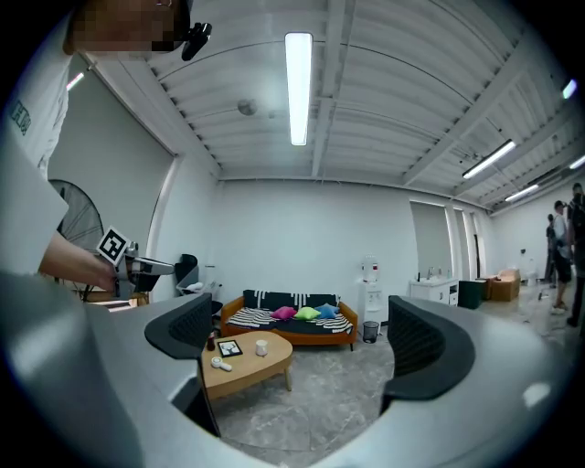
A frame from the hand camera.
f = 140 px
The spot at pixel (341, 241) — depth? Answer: 7.6ft.
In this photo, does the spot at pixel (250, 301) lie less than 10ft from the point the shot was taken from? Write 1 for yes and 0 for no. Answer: 1
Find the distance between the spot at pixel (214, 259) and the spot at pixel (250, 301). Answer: 3.3ft.
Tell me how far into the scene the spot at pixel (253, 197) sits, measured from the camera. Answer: 8.3ft.
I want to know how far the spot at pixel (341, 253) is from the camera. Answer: 7.5ft.
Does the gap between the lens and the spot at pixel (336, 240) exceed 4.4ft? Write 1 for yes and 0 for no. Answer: 1
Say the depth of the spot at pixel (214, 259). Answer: 7.4ft.
